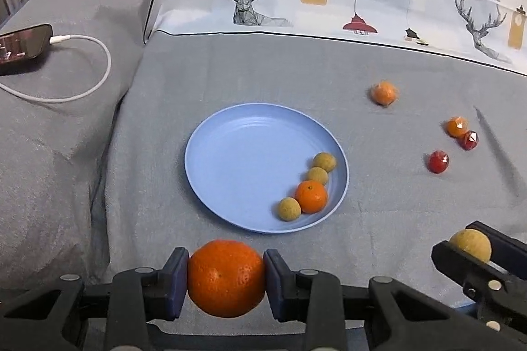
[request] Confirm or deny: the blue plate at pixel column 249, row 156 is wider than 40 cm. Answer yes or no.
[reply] No
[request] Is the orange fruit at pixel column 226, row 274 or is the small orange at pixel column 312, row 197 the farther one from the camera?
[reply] The small orange
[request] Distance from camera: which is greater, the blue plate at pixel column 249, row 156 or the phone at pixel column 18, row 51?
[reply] The blue plate
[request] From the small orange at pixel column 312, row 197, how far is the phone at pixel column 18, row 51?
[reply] Roughly 35.6 cm
